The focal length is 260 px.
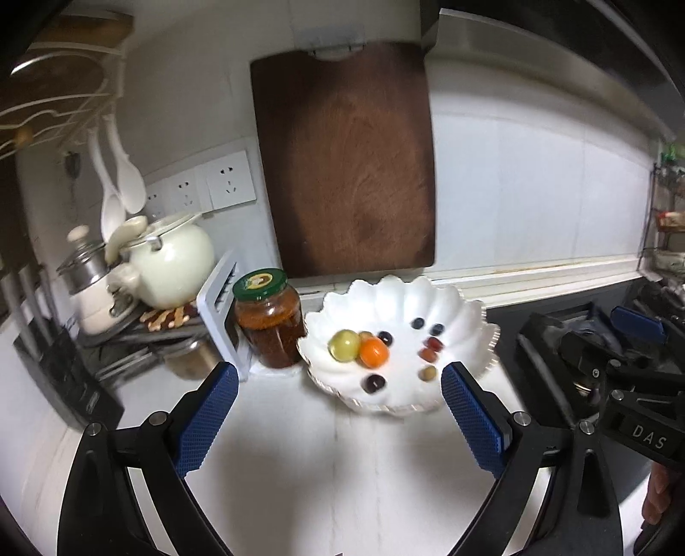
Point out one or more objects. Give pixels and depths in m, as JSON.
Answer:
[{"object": "green lid", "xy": [260, 286], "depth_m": 0.355}, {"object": "brown cutting board", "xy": [347, 171], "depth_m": 0.373}, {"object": "cream pot", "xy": [171, 261], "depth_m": 0.323}, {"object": "white scalloped bowl", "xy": [463, 308], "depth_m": 0.405}, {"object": "orange fruit", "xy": [373, 352], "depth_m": 0.363}, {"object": "green fruit", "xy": [343, 345], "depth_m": 0.381}]

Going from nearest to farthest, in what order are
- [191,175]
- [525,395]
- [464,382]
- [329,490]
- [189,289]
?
[464,382] < [329,490] < [525,395] < [189,289] < [191,175]

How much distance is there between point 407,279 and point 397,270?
0.029m

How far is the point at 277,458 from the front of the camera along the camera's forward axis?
0.276 meters

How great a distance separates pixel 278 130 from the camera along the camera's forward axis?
339 millimetres

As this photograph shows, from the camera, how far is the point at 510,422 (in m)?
0.063

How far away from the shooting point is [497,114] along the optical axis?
0.326 meters

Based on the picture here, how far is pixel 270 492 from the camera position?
0.766ft

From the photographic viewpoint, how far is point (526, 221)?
0.429 metres

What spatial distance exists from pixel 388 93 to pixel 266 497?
22.16 inches

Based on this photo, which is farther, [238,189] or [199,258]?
[238,189]

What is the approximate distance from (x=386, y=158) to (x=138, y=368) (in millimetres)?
637

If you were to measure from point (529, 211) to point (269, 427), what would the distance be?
1.993 ft

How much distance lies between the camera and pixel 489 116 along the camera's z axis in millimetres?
330

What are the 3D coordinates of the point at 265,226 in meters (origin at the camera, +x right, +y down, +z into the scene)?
(-0.132, -0.113, 0.448)

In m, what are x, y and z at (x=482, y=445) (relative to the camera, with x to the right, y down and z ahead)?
(0.046, 0.050, 0.065)

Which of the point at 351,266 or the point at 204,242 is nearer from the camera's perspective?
the point at 204,242

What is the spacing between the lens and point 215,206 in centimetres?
42.0
